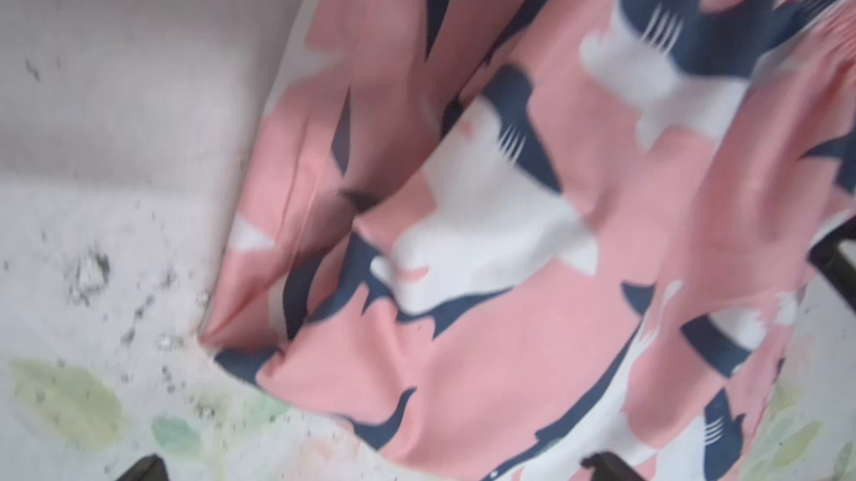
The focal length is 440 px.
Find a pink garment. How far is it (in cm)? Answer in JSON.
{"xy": [582, 106], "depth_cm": 13.4}
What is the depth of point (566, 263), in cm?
14.5
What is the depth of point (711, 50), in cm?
14.4
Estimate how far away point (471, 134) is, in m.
0.128
